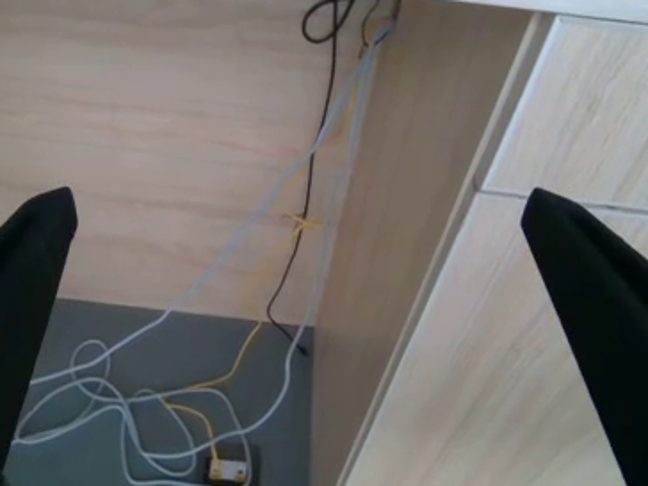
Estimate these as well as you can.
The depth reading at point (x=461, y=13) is 0.493m.
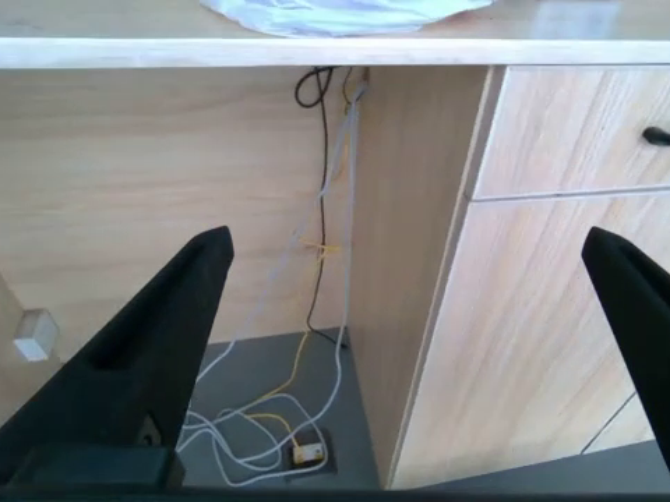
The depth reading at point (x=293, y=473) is 1.017m.
